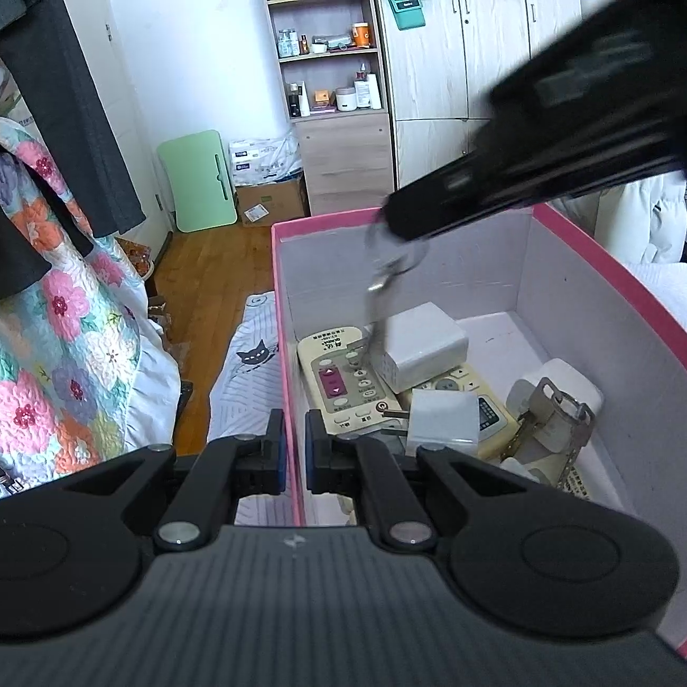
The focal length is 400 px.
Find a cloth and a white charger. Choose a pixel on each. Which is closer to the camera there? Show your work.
Cloth: at (38, 48), depth ~ 49.5 cm
White charger: at (426, 342), depth ~ 23.4 cm
Comparison: 23.4 < 49.5
Closer: white charger
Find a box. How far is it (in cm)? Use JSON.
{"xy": [267, 203], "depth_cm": 204.8}
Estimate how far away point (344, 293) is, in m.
0.284
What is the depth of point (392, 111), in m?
1.570
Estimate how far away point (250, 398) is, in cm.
27.3
